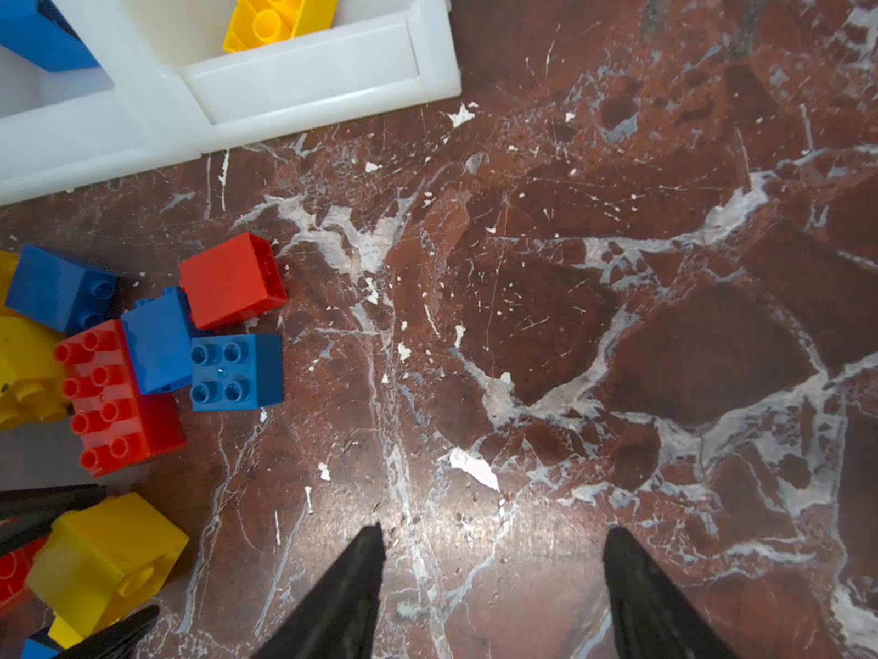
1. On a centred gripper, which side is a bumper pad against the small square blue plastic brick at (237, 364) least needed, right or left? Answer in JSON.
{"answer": "right"}
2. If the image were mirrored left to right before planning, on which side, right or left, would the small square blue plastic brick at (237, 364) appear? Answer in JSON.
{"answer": "right"}
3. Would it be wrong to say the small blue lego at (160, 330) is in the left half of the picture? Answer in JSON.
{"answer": "no"}
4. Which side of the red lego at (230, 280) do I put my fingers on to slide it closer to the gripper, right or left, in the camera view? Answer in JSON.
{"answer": "left"}
